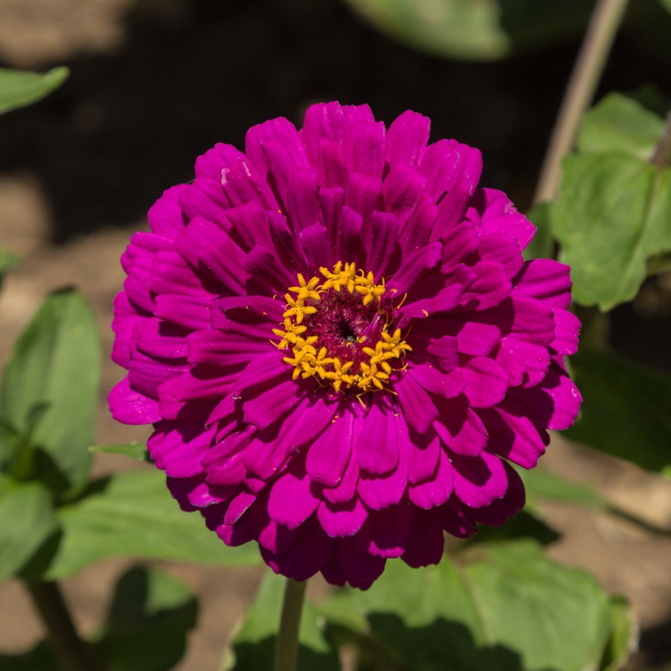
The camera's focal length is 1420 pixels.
The purple zinnia bloom is roughly 3 inches across.
In reality, the ring of yellow florets is 1 inch wide.
For the shaded petal located at x=479, y=479 versus the broad green leaf located at x=131, y=530, the deeper object is the broad green leaf.
